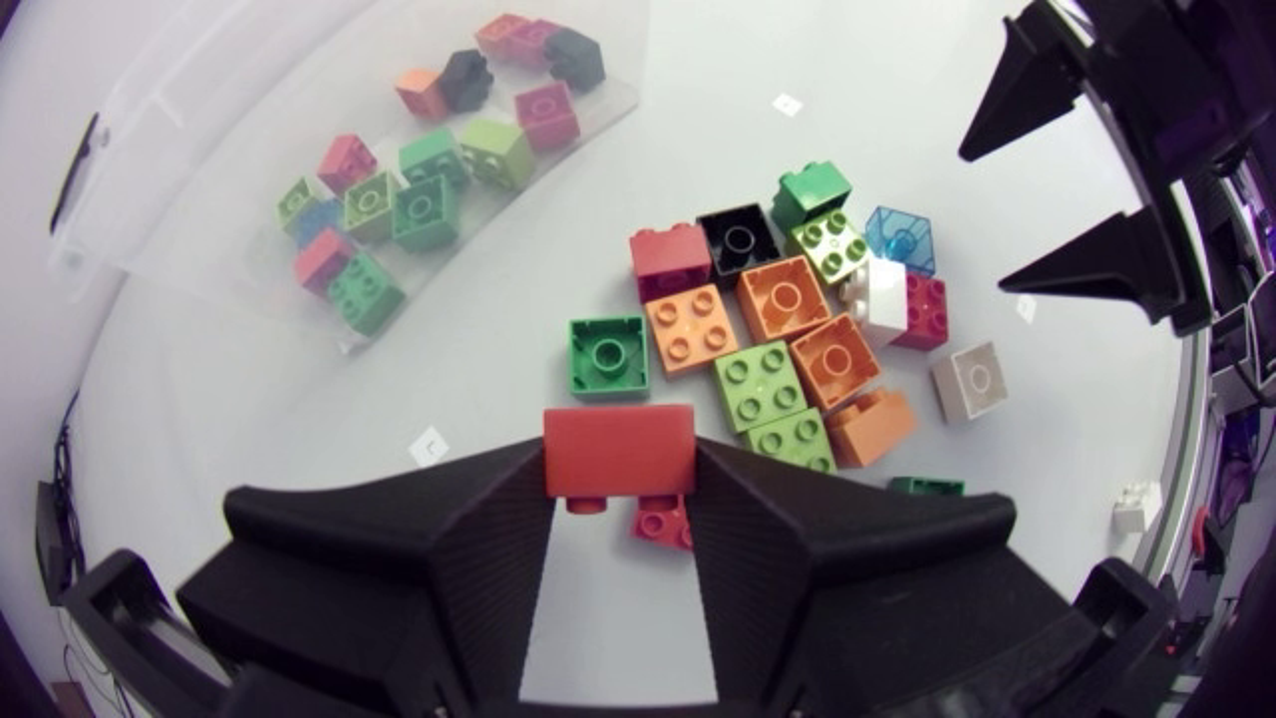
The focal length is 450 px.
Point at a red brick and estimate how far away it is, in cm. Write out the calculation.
Location: (621, 449)
Endpoints: (617, 405), (620, 495)
Apparent size = √((620 - 617)² + (495 - 405)²) = 90 px
True size ≈ 2.0 cm
Depth = focal length · true size / apparent size = 450 · 2.0 / 90 = 10.0 cm
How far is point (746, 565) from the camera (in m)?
0.058
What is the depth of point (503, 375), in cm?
20.7
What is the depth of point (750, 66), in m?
0.259
